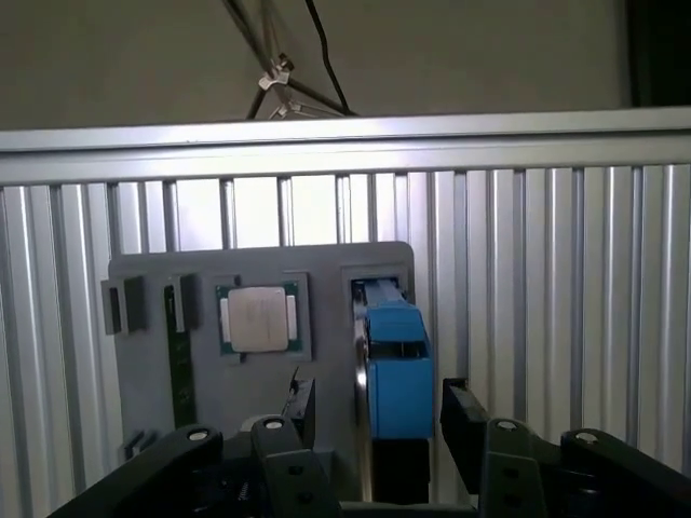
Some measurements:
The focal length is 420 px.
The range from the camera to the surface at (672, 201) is 11.3 in.
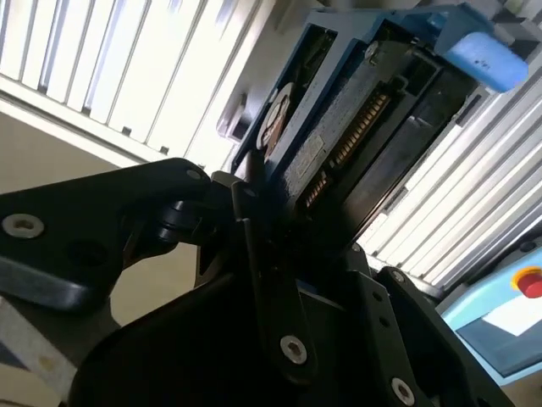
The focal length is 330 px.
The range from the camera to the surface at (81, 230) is 2.7 in.
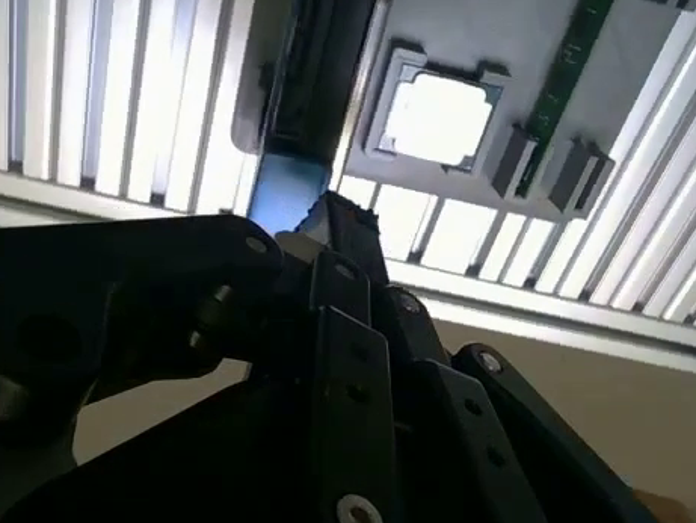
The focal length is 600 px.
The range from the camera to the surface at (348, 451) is 2.8 in.
